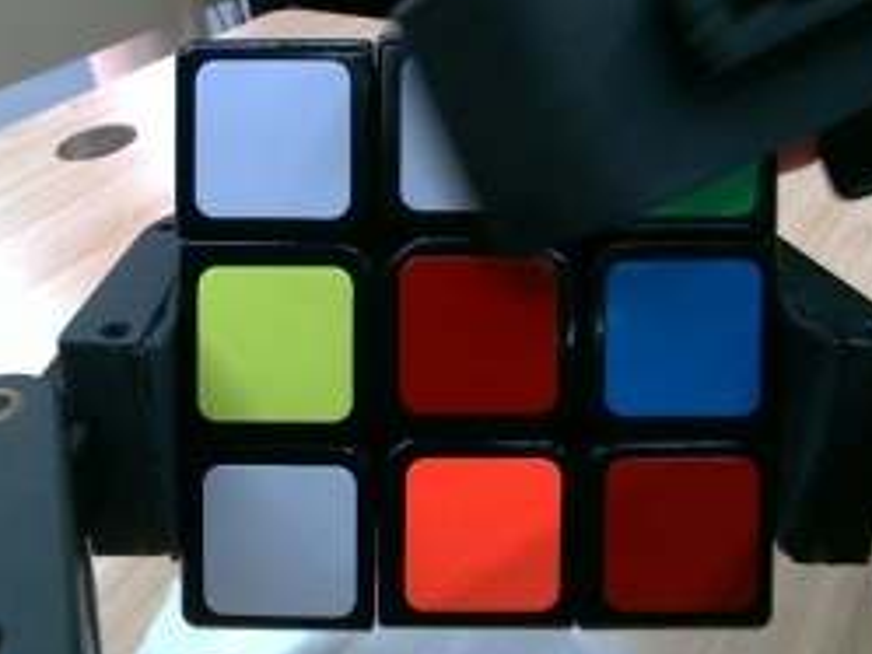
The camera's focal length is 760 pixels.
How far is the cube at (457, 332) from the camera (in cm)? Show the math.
Real size: about 6.0 cm
Edges: (180, 332), (772, 332)
Size in the image = 772 - 180 = 592 px
Distance from the camera = focal length * real size / size in the image = 760 * 6.0 / 592 = 7.7 cm
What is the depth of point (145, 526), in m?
0.074
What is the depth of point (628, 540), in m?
0.077
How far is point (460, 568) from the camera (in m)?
0.078
